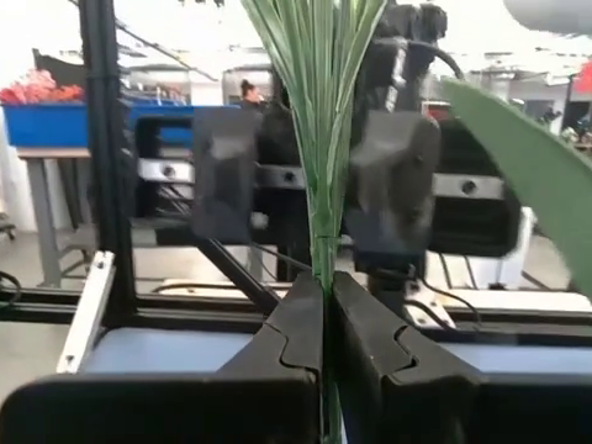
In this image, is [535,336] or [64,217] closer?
[535,336]

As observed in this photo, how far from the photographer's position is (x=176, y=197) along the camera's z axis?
20.5 cm

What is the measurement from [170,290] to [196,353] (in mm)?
183

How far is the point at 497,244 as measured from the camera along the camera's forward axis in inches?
7.21

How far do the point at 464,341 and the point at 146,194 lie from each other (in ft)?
1.482

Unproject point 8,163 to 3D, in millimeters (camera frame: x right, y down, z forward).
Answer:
(-2452, -499, 3313)

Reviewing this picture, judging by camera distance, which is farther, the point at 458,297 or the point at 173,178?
the point at 458,297

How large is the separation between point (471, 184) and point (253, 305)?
1.397ft

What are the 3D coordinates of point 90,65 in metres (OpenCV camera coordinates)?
(-0.237, -0.180, 0.451)

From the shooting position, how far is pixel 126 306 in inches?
20.72

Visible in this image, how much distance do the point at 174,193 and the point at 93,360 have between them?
347mm

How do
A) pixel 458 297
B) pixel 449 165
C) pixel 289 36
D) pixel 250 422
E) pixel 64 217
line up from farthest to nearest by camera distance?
1. pixel 64 217
2. pixel 458 297
3. pixel 449 165
4. pixel 289 36
5. pixel 250 422

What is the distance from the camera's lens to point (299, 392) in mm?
34

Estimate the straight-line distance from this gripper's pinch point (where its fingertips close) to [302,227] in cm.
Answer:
8.9

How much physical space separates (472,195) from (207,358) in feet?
1.233

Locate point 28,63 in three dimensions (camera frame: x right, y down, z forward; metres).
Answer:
(-2.166, -1.285, 3.159)

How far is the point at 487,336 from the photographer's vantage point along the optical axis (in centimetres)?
50.7

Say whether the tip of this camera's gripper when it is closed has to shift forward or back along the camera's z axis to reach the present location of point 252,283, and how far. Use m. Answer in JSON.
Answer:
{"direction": "forward", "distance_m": 0.406}

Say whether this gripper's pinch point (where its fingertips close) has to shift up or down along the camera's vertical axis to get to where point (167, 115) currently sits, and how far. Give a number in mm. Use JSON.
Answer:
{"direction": "up", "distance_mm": 73}

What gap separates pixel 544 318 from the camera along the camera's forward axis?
54.4 centimetres

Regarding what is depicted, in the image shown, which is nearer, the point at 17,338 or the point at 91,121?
the point at 91,121

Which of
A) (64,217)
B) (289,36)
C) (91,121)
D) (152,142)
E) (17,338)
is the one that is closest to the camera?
(289,36)

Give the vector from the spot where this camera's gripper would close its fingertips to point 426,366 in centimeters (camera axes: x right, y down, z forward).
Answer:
(1.1, 0.3, -4.9)

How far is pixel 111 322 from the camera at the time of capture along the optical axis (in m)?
0.521

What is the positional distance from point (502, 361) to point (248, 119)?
0.448 m

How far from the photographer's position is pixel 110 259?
0.504m

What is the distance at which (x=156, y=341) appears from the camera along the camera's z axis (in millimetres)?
494
